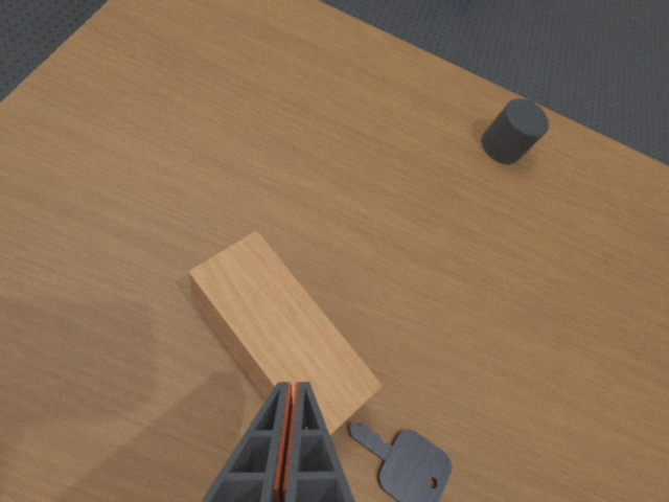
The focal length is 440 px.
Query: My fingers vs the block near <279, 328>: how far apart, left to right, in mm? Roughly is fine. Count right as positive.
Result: -8
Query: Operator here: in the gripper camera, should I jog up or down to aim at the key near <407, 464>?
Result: down
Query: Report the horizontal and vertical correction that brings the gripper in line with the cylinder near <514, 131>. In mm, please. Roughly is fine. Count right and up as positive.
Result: [110, 55]
